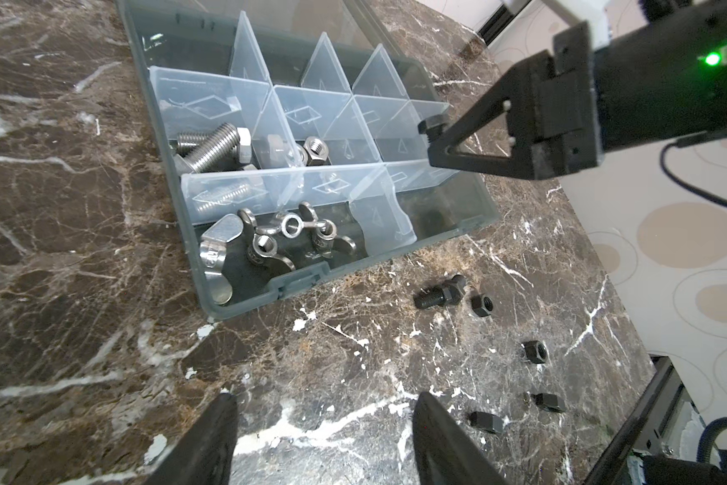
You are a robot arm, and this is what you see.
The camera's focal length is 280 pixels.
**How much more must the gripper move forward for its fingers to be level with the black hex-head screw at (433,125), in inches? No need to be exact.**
Around 7 inches forward.

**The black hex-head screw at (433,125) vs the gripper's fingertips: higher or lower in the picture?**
In the picture, the black hex-head screw at (433,125) appears higher than the gripper's fingertips.

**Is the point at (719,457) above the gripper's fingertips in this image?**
No.

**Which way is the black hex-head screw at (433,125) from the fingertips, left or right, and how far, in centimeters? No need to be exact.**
Approximately 9 centimeters to the right.

